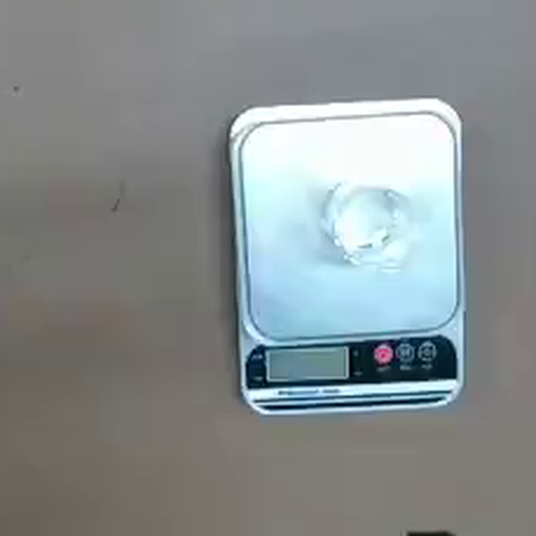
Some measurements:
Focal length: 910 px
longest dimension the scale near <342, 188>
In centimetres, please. My estimate is 20.3 centimetres.
